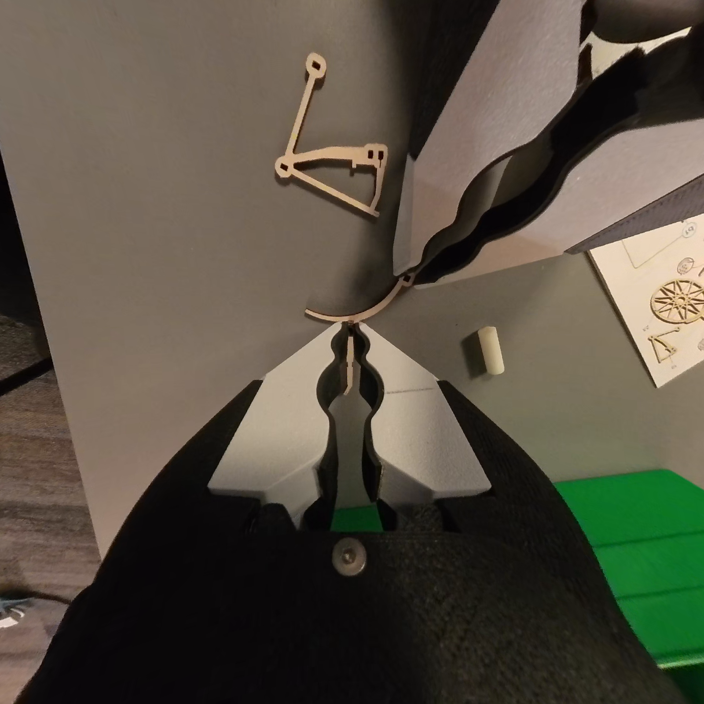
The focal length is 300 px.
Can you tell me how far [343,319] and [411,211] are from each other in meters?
0.07

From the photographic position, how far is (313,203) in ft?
0.45

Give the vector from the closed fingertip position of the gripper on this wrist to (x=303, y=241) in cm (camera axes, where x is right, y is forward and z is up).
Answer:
(-2.3, -1.0, 4.0)

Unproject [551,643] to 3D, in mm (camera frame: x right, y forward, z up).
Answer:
(28, 41, -41)

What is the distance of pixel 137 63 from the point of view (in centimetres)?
11.3

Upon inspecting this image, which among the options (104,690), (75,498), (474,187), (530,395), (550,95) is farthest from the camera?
(75,498)

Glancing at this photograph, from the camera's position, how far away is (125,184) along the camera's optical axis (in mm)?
128

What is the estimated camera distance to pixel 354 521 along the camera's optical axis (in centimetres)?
20.1

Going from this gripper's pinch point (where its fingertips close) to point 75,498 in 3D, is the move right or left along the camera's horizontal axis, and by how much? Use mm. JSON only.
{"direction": "left", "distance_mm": 976}

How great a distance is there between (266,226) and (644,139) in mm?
130

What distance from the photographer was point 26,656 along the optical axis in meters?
1.36

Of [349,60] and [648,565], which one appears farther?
[648,565]

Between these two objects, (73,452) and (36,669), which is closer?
(73,452)

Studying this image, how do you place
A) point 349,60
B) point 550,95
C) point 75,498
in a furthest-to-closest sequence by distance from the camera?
point 75,498 > point 349,60 > point 550,95

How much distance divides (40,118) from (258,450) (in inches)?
6.32

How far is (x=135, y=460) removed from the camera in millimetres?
183

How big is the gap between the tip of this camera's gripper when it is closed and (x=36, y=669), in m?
2.47

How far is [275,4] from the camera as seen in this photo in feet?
0.36

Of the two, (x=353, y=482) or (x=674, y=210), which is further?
(x=353, y=482)

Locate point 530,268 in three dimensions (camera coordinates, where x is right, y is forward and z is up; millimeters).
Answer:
(95, 157, 44)

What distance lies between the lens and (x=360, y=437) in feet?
0.62

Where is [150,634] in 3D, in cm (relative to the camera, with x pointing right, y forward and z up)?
(-2.9, 4.2, -4.0)

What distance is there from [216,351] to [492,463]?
0.14 m

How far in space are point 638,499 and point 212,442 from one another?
0.27m

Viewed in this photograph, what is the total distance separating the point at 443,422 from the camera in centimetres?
8.1

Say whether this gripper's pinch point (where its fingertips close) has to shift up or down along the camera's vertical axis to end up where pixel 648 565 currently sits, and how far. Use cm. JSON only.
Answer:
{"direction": "down", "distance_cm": 12.7}

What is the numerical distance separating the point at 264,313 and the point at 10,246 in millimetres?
225
